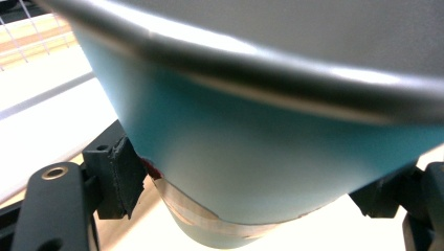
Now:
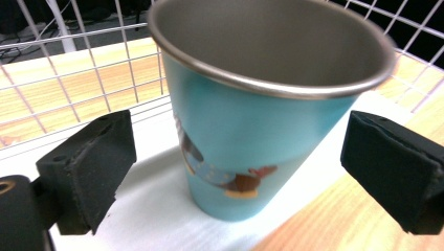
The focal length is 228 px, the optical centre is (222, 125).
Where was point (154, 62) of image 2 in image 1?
[63, 30]
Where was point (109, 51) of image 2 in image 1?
[19, 26]
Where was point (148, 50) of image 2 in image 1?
[57, 22]
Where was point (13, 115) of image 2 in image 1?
out of view
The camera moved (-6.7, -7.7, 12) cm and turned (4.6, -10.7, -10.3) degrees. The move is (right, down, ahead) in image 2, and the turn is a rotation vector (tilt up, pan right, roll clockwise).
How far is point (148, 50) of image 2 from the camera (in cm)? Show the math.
Same point in image 1: (57, 22)
Lens distortion: small
Corrected for the turn = (57, 22) rotated by (-4.6, 10.7, 10.3) degrees = (135, 31)
Shift in y = 31 - 50 = -19 px
Pixels from centre = 31 - 125 = -94 px
Depth = (focal length · move down - pixels from centre · move ahead) / shift = (228 · (-7.7) - (-94) · 12) / (-19) = (-1755.6 - (-1128)) / (-19) = -627.6 / (-19) = 33.0 cm
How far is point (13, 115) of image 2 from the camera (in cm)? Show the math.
Same point in image 1: out of view, so can't triangulate
Estimated depth ≈ 21.8 cm
